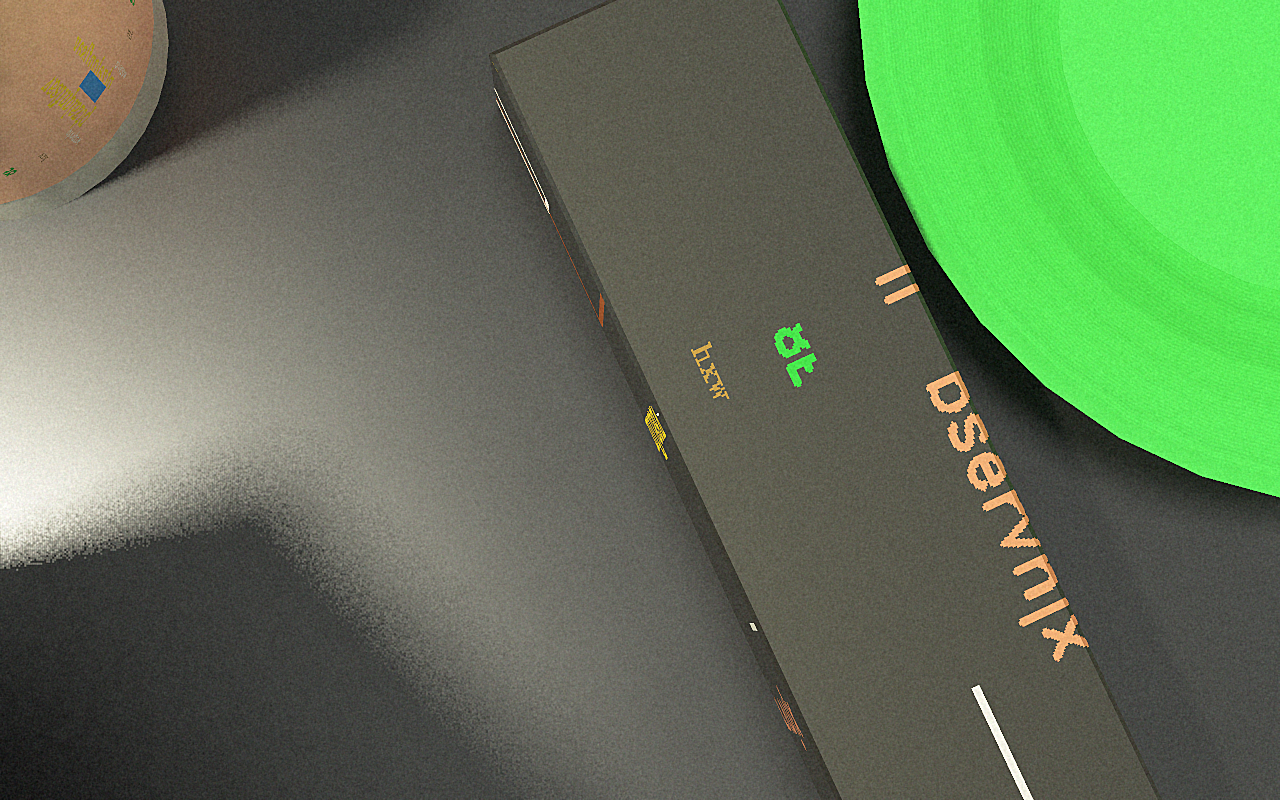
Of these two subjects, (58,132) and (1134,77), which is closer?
(58,132)

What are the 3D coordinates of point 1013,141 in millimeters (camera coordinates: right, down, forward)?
(64, -44, 413)

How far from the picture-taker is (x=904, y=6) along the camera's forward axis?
1.332 ft

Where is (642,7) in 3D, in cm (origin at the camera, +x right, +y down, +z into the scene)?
(0.0, -6.3, 38.6)

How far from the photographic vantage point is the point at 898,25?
1.328 ft

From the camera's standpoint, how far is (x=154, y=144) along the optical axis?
1.378 feet

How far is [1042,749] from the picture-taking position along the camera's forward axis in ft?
1.24

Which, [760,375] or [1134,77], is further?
[1134,77]

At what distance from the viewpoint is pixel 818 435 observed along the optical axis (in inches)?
14.98

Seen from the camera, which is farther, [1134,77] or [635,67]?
[1134,77]

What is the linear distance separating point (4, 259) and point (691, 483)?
0.424 ft

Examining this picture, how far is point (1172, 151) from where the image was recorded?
42.0 cm

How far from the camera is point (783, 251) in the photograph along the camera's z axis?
0.38m

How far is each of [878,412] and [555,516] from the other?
65 mm

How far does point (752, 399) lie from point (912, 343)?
2.7cm

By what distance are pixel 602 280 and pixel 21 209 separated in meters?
0.10

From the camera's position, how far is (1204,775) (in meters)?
0.41

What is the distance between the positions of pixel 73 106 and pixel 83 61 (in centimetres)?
1.1

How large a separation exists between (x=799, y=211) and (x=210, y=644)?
0.410 feet

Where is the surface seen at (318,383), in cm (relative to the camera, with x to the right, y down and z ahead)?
(-5.5, -0.3, 41.7)

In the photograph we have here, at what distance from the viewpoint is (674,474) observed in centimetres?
40.4
